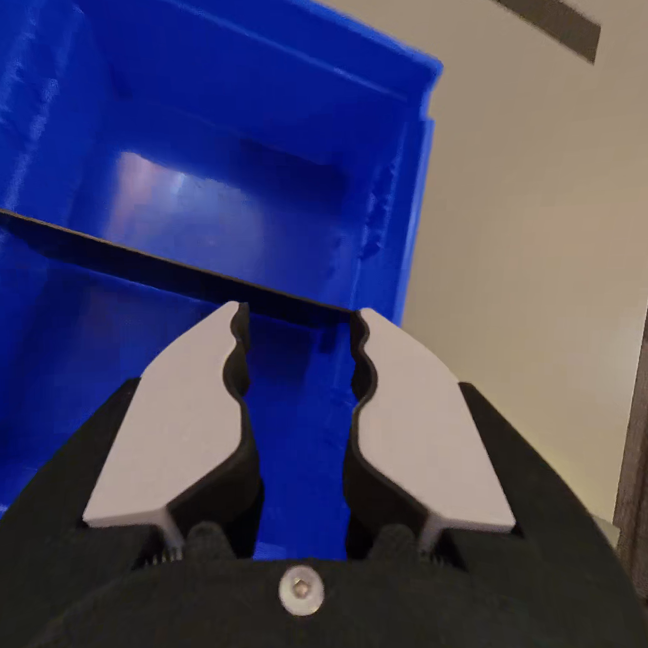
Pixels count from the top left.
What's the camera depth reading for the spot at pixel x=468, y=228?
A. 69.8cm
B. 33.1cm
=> B
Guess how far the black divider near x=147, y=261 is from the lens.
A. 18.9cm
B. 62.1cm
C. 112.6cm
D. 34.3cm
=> A
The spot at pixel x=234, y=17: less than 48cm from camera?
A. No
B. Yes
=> B
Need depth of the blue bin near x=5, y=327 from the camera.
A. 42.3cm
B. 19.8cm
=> B
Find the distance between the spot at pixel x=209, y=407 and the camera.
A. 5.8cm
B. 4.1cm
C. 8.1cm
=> C
